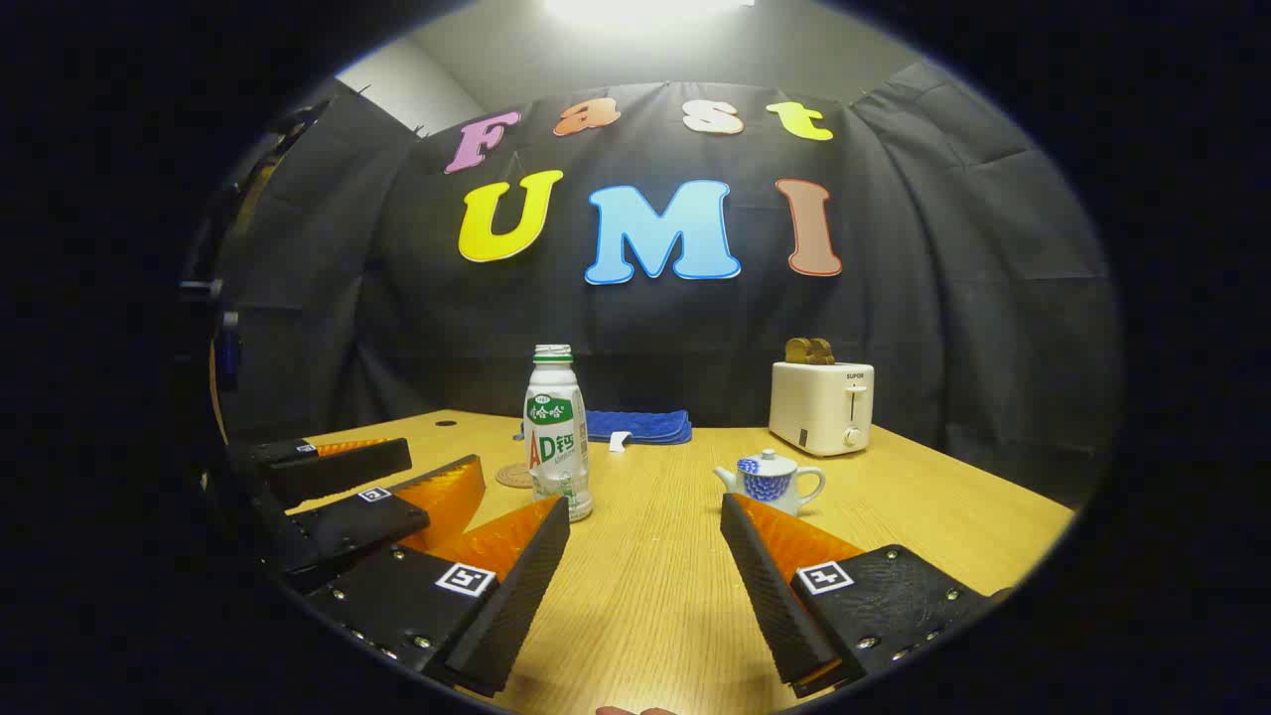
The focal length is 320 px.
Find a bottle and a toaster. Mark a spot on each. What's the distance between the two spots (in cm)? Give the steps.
Bottle: at (553, 420), depth ≈ 27.1 cm
Toaster: at (822, 393), depth ≈ 42.8 cm
Gap across the image ≈ 36.0 cm
Depth gap = 42.8 - 27.1 = 15.7 cm
Total distance = √(gap across the image² + depth gap²) = √(36.0² + 15.7²) = 39.3 cm
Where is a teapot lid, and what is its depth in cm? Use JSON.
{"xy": [766, 465], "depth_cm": 26.9}
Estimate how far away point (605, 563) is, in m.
0.207
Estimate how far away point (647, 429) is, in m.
0.596
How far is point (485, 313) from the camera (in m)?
0.740
